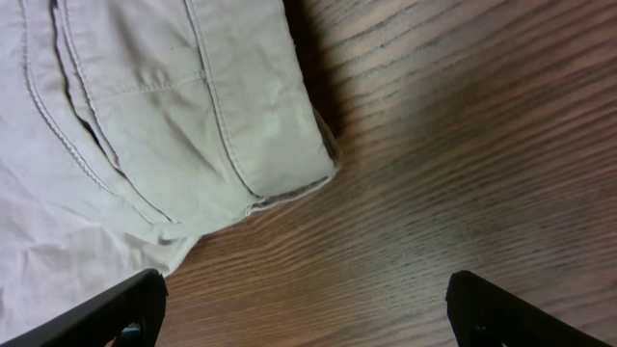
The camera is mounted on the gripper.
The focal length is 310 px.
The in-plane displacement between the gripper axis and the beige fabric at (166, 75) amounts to 7.8 centimeters to the left and 4.8 centimeters up.
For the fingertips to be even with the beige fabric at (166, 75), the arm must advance 10.7 centimeters.
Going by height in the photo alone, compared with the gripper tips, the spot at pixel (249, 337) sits lower.
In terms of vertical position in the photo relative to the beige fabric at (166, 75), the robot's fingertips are further down.
